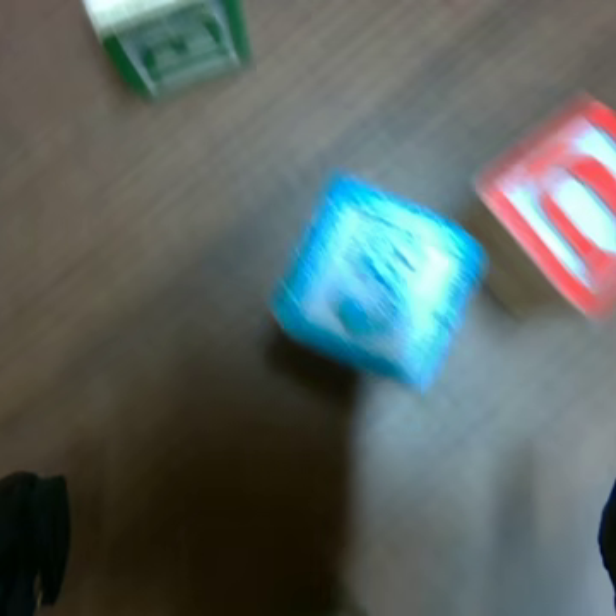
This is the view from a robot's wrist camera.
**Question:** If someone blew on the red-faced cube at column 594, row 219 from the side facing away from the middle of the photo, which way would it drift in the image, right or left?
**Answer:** left

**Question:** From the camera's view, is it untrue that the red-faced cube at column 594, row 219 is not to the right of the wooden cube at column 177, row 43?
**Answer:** yes

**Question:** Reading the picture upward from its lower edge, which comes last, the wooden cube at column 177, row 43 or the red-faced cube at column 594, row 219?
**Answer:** the wooden cube

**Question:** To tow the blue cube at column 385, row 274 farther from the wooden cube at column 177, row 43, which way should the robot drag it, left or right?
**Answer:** right

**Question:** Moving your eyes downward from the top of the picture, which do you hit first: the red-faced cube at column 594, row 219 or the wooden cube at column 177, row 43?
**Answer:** the wooden cube

